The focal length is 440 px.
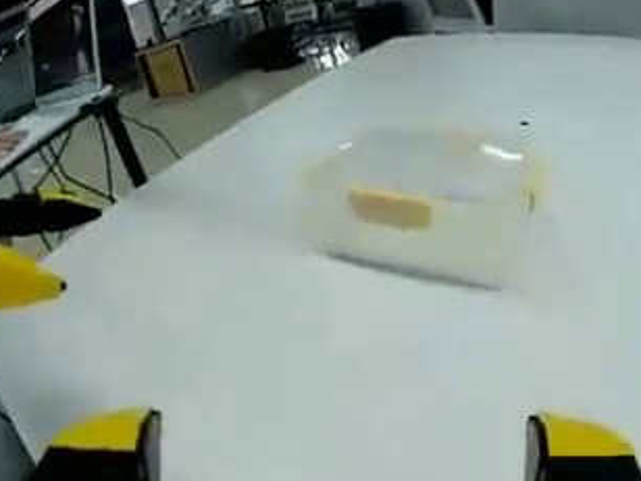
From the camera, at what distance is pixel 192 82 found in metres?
4.424

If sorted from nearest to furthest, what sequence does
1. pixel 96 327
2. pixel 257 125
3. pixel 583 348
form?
pixel 583 348 → pixel 96 327 → pixel 257 125

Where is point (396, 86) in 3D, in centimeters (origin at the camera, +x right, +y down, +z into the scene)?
(13.6, -27.6, 74.5)

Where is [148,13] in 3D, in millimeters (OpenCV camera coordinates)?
(-2330, -2968, 4942)

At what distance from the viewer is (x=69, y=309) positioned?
403 mm

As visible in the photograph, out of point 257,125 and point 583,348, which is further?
point 257,125

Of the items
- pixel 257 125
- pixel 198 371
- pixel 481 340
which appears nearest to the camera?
pixel 481 340

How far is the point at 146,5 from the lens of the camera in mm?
4880

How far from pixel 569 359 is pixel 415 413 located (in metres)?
0.098

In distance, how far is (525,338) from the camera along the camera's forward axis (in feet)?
0.819

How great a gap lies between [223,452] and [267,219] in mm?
262

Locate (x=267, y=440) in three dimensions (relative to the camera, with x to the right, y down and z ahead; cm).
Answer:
(-3.2, 11.9, 23.9)

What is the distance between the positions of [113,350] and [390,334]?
0.753 feet

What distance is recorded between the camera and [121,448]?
0.084m

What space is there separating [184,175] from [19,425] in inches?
16.84

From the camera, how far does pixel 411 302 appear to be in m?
0.304

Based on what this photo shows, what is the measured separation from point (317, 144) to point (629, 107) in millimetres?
447

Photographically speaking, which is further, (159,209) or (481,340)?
(159,209)

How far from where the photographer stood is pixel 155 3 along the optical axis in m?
4.873

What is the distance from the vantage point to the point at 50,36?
2.163 ft

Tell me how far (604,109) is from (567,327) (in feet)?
1.312

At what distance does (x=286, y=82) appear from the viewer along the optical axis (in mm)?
3963

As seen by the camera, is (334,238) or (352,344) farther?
(334,238)
